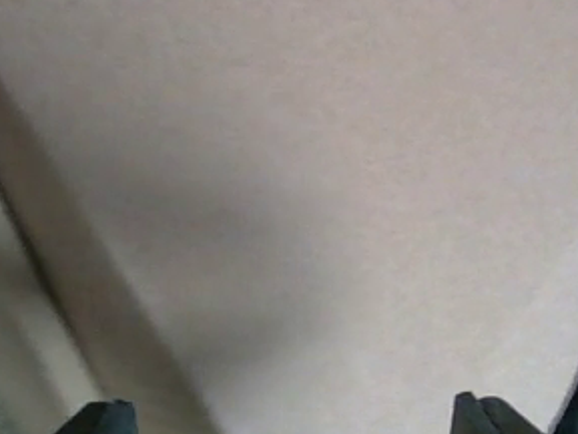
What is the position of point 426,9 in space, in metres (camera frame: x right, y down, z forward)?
(0.023, -0.035, 0.131)

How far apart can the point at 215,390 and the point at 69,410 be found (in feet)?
0.091

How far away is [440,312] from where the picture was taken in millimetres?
133

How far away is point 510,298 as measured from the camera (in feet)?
0.491

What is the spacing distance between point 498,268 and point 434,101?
0.036 m

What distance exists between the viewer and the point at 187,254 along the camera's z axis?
96mm

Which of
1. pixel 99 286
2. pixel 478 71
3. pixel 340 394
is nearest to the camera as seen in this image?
pixel 99 286

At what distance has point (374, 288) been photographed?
12.1 centimetres

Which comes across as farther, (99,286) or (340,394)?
(340,394)

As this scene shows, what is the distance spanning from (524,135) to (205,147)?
0.079 m

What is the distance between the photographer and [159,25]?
9.3cm

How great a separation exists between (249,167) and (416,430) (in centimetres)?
5.5

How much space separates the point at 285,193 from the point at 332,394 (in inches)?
1.19

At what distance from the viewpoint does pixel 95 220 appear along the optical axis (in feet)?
0.287

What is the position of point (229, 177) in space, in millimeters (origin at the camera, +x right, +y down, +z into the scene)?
(-8, -5, 100)

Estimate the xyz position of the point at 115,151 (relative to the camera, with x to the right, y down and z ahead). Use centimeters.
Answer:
(-2.0, -0.7, 8.9)

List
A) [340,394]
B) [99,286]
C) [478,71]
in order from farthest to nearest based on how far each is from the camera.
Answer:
[478,71] > [340,394] > [99,286]

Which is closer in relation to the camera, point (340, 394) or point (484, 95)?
point (340, 394)

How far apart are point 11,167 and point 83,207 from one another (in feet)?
0.035

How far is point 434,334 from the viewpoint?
132 millimetres

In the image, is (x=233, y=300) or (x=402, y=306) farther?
(x=402, y=306)

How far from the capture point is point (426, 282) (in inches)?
5.13

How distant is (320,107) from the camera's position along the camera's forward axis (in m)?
0.112
